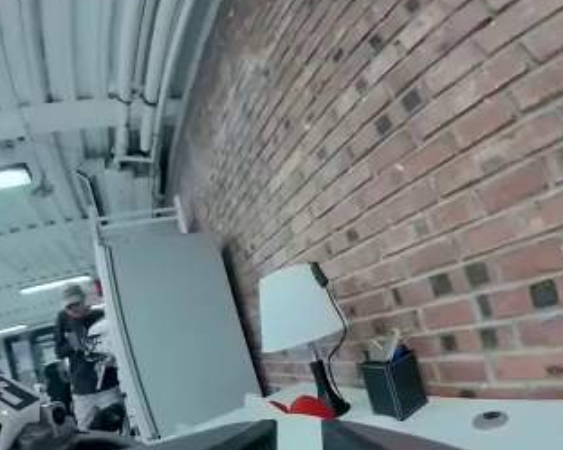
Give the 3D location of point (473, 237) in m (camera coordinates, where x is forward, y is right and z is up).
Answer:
(0.417, 0.333, -0.008)

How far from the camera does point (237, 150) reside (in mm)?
1203

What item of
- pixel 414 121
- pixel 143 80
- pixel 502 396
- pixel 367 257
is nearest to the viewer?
pixel 502 396

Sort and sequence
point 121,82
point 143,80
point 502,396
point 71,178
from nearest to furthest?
1. point 502,396
2. point 121,82
3. point 143,80
4. point 71,178

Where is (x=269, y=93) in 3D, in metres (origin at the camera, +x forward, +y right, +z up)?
(0.949, -0.043, 0.461)

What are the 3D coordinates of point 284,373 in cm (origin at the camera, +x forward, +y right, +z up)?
(102.7, 0.6, -61.5)

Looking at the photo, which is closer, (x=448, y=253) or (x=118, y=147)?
(x=448, y=253)

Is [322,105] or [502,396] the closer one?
[502,396]

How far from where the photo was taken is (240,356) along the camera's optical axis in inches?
44.99

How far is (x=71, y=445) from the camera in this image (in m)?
0.183

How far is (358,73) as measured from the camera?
618 mm

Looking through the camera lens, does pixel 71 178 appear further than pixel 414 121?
Yes

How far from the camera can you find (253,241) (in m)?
1.156

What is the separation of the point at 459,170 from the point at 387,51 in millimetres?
308

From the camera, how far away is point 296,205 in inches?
34.10

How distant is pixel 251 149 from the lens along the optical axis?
109.3 centimetres

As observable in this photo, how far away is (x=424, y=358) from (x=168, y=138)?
247.3cm

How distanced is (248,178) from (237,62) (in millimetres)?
517

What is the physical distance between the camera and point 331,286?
751 mm

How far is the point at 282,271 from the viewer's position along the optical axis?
0.613m

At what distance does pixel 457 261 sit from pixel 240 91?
104.9 centimetres

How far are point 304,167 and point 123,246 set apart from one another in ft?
2.770

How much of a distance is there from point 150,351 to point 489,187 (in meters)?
1.206
